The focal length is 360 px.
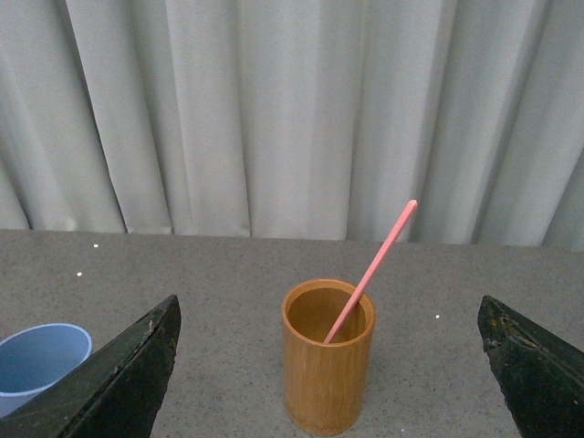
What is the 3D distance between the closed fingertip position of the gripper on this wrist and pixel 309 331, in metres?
0.277

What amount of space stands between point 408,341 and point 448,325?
6.5 centimetres

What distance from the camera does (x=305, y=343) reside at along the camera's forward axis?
0.947 ft

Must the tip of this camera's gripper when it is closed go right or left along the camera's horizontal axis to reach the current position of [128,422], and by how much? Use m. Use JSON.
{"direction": "left", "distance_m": 0.042}

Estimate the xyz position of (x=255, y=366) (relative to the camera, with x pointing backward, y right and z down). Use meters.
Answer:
(-0.414, -0.043, 0.163)

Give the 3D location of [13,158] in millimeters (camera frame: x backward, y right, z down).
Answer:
(-616, -478, -112)

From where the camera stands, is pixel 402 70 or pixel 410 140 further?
pixel 410 140

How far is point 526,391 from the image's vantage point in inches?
3.20

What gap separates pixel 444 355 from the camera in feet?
1.402

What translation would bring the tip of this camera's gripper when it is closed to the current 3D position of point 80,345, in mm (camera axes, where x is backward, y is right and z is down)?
(-209, -190, 82)

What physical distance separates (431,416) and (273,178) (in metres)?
0.402

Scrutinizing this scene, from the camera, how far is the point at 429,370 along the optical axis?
1.345 feet

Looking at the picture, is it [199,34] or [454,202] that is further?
[454,202]

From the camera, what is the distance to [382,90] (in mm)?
545

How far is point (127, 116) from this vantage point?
1.732 feet

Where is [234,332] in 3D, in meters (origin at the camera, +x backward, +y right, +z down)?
(-0.458, -0.073, 0.138)

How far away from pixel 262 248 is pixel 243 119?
8.41 inches

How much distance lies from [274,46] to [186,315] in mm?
386

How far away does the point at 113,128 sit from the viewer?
53.1cm

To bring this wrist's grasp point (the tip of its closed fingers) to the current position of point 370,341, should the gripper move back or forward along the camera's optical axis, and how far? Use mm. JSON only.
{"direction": "forward", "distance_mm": 207}

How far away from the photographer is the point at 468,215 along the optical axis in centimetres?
62.5

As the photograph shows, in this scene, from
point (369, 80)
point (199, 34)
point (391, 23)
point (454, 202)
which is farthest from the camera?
point (454, 202)

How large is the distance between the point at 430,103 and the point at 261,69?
0.829ft

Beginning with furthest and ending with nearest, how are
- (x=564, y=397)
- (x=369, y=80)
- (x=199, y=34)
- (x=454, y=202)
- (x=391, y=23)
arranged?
(x=454, y=202), (x=369, y=80), (x=391, y=23), (x=199, y=34), (x=564, y=397)

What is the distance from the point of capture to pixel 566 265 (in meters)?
0.578

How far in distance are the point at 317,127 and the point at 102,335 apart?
0.403m
